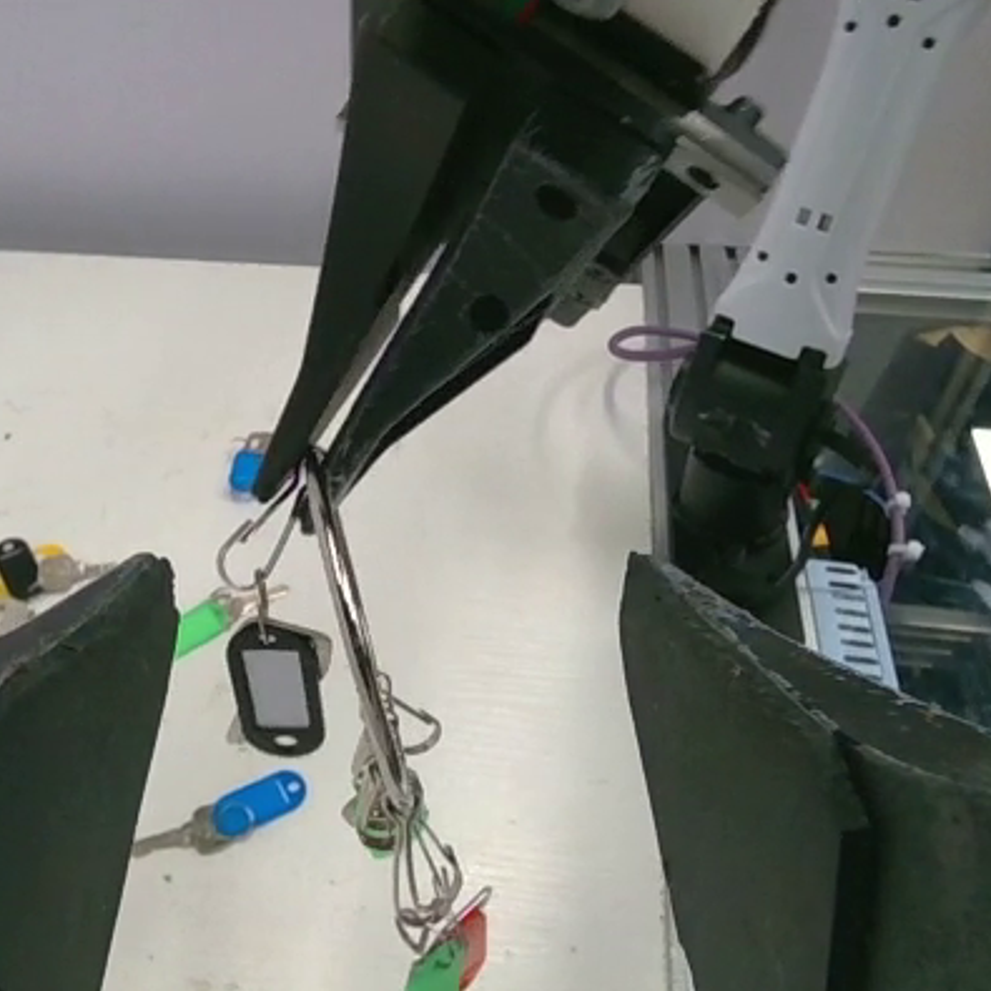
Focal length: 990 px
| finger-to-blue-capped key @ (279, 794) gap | 0.378 metres |
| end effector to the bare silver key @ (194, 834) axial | 0.081 metres |
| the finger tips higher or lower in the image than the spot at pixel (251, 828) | higher |
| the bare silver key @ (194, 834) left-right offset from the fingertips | 0.102 metres left |
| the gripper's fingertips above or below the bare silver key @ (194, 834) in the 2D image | above |
